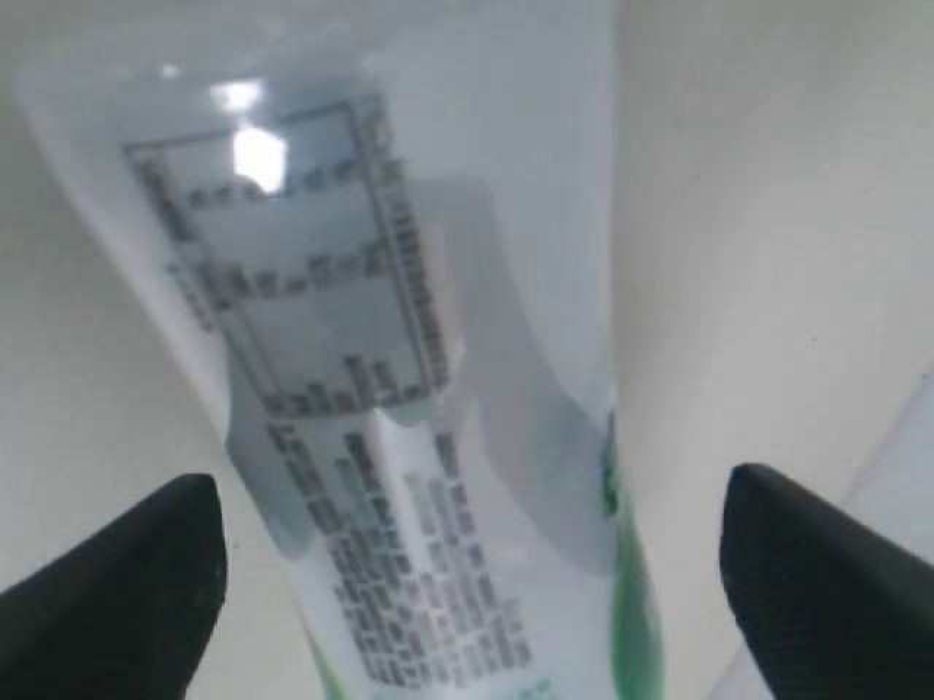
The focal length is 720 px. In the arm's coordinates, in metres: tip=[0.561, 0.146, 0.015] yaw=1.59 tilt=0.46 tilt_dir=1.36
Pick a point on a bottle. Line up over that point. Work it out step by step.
Bottle: pixel (425, 365)
Where the gripper would land: (473, 524)
Offset right in the picture: about -0.018 m
Offset up in the picture: about 0.045 m
Picture right, in the arm's axes = (cos(yaw), sin(yaw)) = (cos(1.59), sin(1.59)) = (-0.019, 1.000)
Picture up, in the arm's axes = (-sin(yaw), cos(yaw)) = (-1.000, -0.019)
Move = offset right * picture right + offset up * picture up = -0.018 * (-0.019, 1.000) + 0.045 * (-1.000, -0.019) = (-0.045, -0.019) m
New position = tip + move = (0.561, 0.146) + (-0.045, -0.019) = (0.516, 0.127) m
Length of the move = sqrt((-0.045)^2 + (-0.019)^2) = 0.049 m
Already lined up (within 0.02 m)? 0.049 >= 0.02, so no
